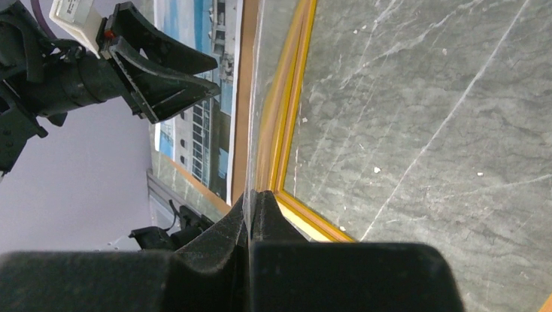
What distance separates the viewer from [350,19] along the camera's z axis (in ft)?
1.107

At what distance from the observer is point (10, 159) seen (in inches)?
13.55

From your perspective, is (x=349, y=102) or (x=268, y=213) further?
(x=349, y=102)

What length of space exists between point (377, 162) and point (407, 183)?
0.039 m

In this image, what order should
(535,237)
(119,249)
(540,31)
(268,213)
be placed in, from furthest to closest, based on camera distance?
(119,249), (535,237), (540,31), (268,213)

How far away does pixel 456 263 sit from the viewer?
307 millimetres

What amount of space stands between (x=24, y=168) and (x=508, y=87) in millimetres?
818

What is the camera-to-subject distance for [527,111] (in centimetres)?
24.5

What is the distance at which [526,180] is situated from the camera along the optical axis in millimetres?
254

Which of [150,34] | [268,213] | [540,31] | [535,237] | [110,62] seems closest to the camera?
[268,213]

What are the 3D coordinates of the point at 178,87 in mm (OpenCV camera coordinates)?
(-111, -78, 368)

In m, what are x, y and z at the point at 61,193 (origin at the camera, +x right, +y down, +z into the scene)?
(-0.488, 0.086, 0.730)

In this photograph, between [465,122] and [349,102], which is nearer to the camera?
[465,122]

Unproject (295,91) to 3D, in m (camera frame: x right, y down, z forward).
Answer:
(0.024, -0.081, 0.408)

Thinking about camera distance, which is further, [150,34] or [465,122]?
[150,34]

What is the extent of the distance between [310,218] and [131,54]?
0.938ft

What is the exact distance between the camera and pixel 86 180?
0.759 metres

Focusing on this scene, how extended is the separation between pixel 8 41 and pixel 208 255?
359 mm

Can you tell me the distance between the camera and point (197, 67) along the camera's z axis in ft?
1.343

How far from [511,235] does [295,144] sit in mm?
250

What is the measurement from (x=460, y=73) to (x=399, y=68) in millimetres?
55

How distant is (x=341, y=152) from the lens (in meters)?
0.382

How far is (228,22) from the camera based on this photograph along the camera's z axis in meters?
0.478
